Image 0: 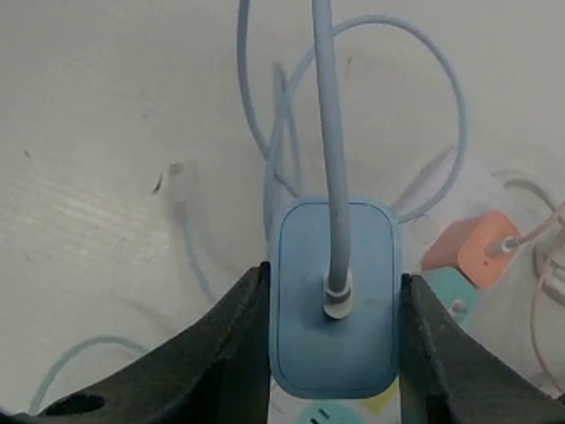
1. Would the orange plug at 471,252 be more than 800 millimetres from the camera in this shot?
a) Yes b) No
b
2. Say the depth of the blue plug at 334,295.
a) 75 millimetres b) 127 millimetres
b
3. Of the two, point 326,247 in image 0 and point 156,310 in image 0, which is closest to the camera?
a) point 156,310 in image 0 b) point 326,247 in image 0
b
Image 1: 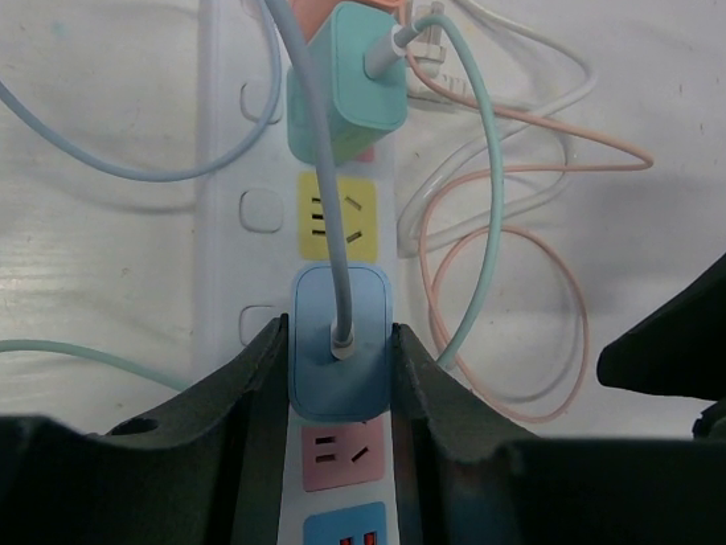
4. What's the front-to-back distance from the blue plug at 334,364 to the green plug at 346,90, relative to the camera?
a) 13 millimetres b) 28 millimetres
b
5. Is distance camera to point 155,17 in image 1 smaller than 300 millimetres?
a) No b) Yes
b
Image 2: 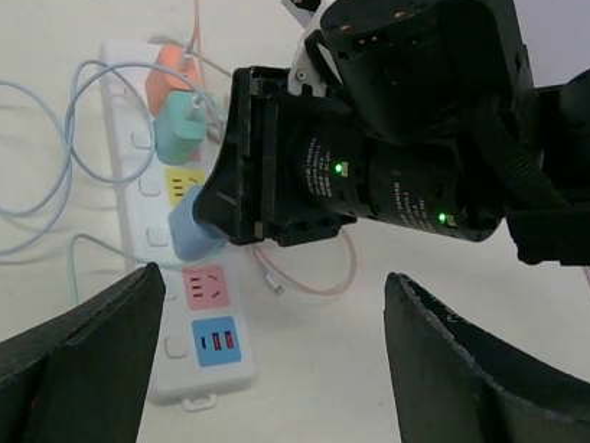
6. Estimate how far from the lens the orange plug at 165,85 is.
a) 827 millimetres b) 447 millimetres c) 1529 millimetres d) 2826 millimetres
b
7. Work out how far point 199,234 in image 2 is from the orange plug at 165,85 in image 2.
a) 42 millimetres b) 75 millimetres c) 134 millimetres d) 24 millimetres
c
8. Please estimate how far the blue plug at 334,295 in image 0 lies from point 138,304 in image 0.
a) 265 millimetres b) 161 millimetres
a
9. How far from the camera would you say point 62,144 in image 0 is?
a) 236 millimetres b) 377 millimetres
b
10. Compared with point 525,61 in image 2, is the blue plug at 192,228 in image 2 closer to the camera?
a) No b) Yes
a
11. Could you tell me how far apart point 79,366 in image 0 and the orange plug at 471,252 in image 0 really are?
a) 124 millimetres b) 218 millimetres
b
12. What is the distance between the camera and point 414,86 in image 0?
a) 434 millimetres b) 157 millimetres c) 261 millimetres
a
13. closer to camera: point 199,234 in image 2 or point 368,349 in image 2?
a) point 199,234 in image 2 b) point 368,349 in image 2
a
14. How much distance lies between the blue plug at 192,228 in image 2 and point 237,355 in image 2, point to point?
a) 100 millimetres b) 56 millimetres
a
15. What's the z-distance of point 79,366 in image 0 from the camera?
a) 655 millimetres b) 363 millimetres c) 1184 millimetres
b
